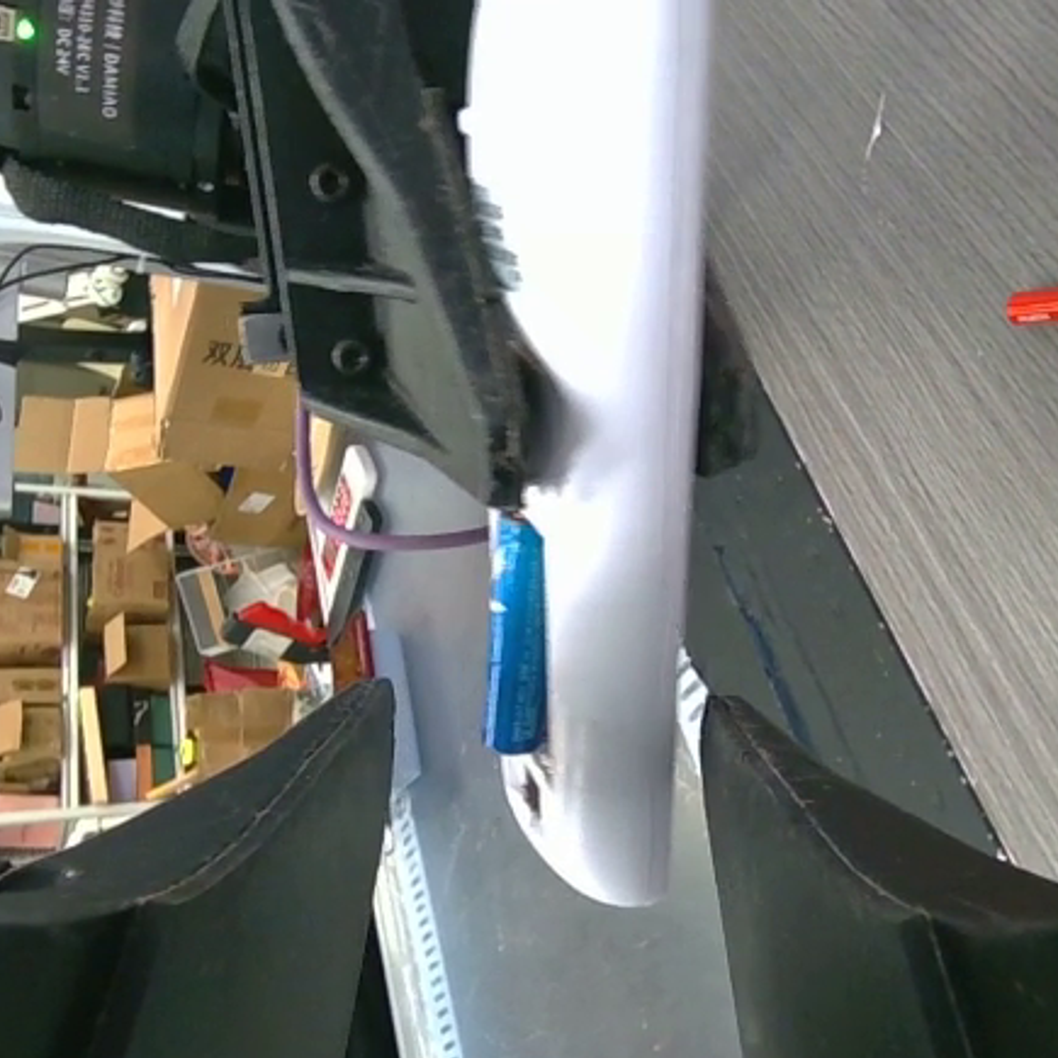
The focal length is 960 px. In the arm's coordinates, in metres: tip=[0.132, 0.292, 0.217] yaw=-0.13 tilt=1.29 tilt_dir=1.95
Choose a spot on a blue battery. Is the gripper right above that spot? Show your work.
Blue battery: at (519, 638)
Where the gripper would land: (545, 697)
Gap right in the image ≈ 0.001 m
Gap up in the image ≈ 0.009 m
Image right, in the arm's axes = (cos(yaw), sin(yaw)) = (cos(-0.13), sin(-0.13)) = (0.992, -0.130)
Image up, in the arm's axes = (-sin(yaw), cos(yaw)) = (0.130, 0.992)
Move = gap right · image right + gap up · image up = 0.001 · (0.992, -0.130) + 0.009 · (0.130, 0.992) = (0.002, 0.009) m
Goal = tip + move = (0.132, 0.292) + (0.002, 0.009) = (0.134, 0.301) m
Length of the move = √(0.002² + 0.009²) = 0.009 m
Lined up (within 0.02 m)? 0.009 < 0.02, so yes
